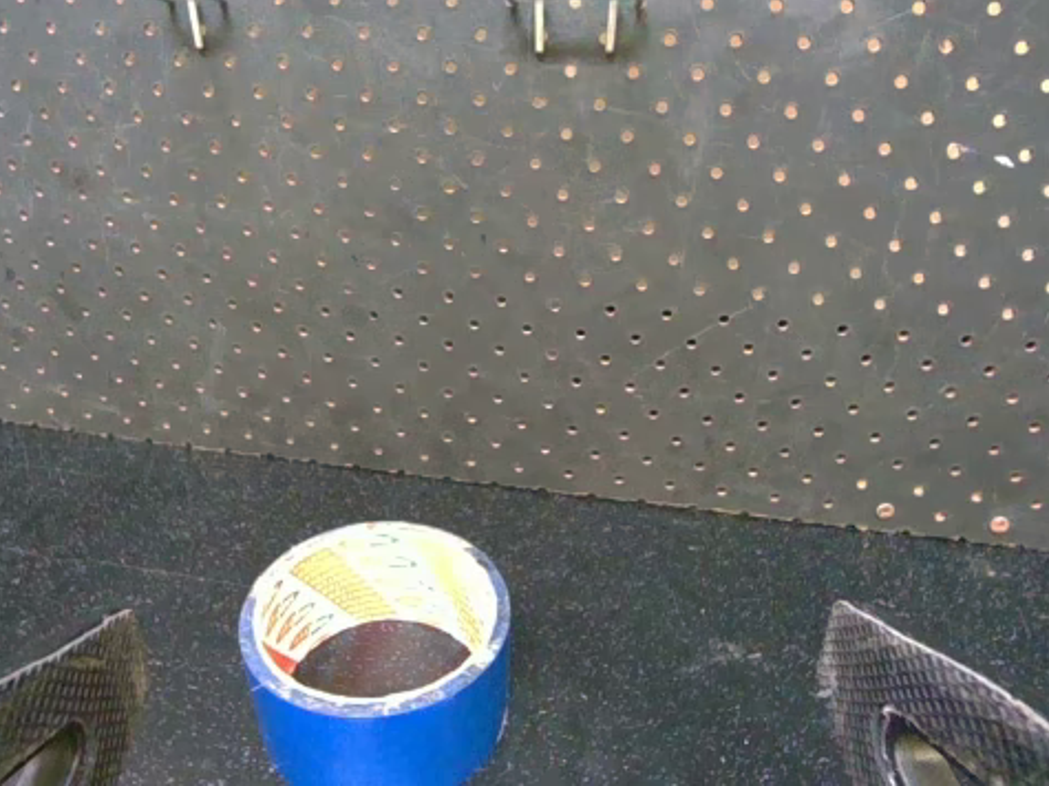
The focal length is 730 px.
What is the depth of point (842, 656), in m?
0.094
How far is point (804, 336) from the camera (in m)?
0.326
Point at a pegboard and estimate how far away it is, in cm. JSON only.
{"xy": [756, 266], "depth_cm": 31.7}
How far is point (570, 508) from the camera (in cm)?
37.7
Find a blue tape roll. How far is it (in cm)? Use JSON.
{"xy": [411, 738], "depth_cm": 22.4}
